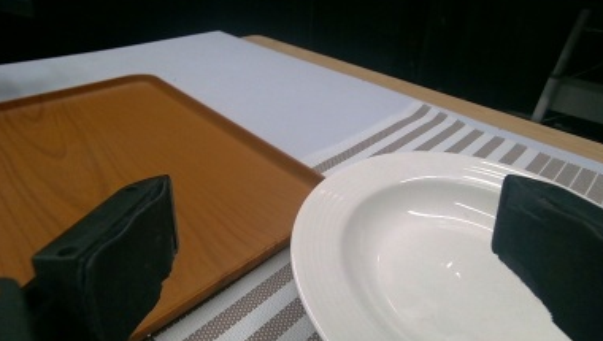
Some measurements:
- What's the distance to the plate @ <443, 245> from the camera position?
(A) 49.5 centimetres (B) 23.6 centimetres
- (B) 23.6 centimetres
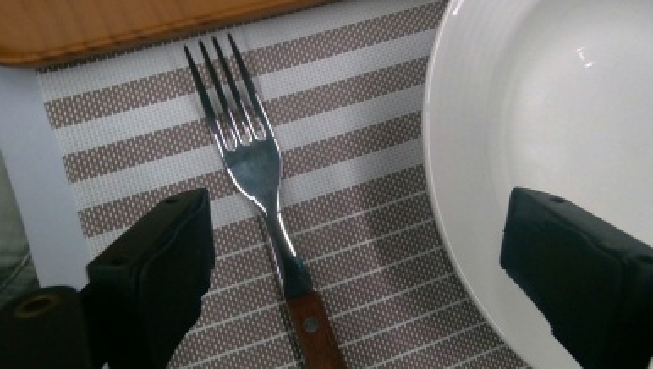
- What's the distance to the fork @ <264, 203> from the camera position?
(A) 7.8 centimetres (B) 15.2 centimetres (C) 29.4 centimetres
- (B) 15.2 centimetres
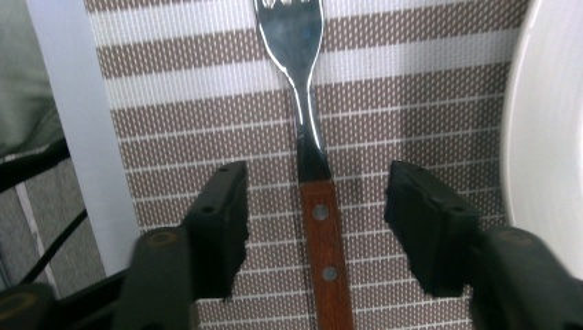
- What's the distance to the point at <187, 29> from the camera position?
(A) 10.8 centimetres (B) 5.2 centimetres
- (A) 10.8 centimetres
